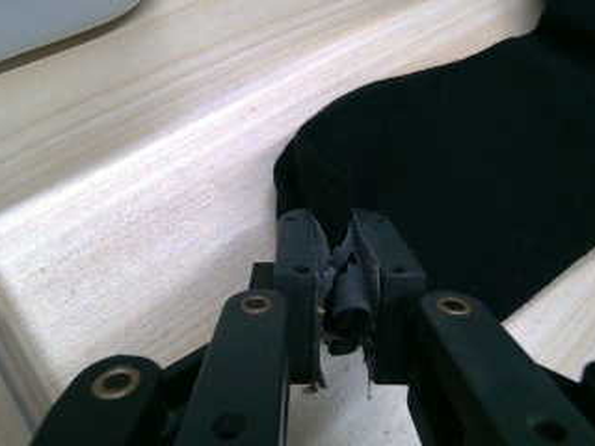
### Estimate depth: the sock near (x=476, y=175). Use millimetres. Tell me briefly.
129 millimetres or so.

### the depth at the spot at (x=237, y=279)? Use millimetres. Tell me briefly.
I'd estimate 113 millimetres.

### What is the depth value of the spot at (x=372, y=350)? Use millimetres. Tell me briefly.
The spot at (x=372, y=350) sits about 74 millimetres away.

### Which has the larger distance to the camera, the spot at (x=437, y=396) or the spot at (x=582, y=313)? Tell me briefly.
The more distant is the spot at (x=582, y=313).

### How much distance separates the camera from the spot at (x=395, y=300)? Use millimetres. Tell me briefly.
Roughly 72 millimetres from the viewpoint.

